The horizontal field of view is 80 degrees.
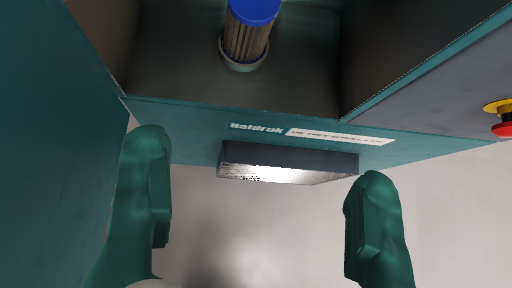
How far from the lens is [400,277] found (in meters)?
0.084

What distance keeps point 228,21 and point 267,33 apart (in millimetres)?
54

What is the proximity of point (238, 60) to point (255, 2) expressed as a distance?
0.110 m

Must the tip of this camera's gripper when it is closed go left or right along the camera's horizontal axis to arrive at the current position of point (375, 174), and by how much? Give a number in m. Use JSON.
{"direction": "right", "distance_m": 0.042}

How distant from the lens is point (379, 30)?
0.396 metres

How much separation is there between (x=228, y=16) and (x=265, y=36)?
0.057 metres

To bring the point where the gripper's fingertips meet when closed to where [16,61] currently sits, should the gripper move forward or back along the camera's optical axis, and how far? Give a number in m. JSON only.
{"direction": "forward", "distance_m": 0.067}

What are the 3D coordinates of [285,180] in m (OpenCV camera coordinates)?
(0.090, 0.111, 0.937)

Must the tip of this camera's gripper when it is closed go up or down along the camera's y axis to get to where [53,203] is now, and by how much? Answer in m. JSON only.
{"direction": "down", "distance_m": 0.040}

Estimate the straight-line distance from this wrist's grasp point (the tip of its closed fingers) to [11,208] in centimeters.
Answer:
18.8

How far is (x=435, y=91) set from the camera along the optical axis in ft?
1.196

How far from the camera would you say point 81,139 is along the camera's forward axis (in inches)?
11.76

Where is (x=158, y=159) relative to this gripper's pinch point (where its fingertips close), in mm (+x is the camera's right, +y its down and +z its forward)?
(-34, -5, -23)

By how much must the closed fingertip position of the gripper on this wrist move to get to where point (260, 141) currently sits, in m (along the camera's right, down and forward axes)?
(0.007, -0.016, 0.550)

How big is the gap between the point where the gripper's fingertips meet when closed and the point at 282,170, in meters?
0.621

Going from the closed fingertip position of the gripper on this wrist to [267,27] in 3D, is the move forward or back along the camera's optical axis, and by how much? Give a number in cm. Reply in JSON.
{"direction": "forward", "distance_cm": 27.6}

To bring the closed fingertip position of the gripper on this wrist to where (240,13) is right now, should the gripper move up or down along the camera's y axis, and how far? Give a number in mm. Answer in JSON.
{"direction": "up", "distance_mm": 165}

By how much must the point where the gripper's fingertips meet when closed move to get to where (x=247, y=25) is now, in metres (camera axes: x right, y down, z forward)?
(-0.013, -0.156, 0.256)

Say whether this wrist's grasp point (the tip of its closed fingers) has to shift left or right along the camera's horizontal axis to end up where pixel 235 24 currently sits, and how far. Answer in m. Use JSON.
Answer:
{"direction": "left", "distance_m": 0.028}

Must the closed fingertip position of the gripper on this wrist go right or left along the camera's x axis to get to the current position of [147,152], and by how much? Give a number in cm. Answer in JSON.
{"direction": "left", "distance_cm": 3.8}
